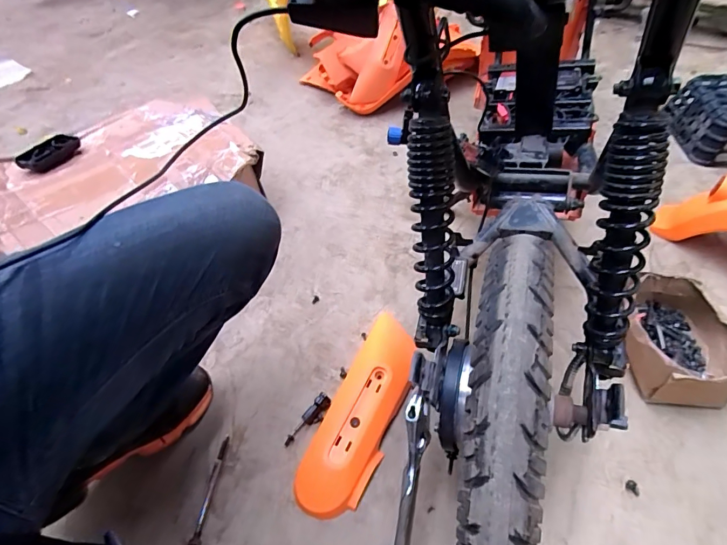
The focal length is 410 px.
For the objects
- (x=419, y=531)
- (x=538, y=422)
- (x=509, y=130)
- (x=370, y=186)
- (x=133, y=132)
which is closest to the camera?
(x=538, y=422)

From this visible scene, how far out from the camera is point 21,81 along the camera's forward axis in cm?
157.3

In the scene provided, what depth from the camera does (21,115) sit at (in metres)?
1.379

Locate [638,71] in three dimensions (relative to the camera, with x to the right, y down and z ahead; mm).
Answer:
(228, -167, 322)

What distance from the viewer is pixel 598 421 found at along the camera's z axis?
411mm

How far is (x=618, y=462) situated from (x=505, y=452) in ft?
1.430

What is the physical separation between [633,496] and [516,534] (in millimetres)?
407

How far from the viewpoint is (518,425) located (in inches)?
11.71

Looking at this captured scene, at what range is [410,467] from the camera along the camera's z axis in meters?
0.470

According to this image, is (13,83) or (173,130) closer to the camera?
(173,130)

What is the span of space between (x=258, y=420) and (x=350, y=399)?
0.149m

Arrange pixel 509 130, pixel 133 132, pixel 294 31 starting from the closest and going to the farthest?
pixel 509 130, pixel 133 132, pixel 294 31

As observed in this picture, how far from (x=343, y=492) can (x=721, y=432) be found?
58.4cm

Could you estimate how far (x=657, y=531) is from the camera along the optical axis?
547 mm

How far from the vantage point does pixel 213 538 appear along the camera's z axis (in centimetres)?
58.5

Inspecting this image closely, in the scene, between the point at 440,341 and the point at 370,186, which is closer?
the point at 440,341

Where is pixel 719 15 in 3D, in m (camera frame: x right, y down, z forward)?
(1.372, -0.991, 1.461)

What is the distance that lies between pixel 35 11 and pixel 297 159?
1.621 m

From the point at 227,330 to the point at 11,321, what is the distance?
0.434m

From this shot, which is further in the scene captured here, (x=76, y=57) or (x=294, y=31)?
(x=76, y=57)

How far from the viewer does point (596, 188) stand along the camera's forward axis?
57.7cm

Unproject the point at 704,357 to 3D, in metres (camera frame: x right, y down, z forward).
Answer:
(0.587, 0.146, 0.678)

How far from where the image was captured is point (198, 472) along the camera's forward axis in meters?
0.650
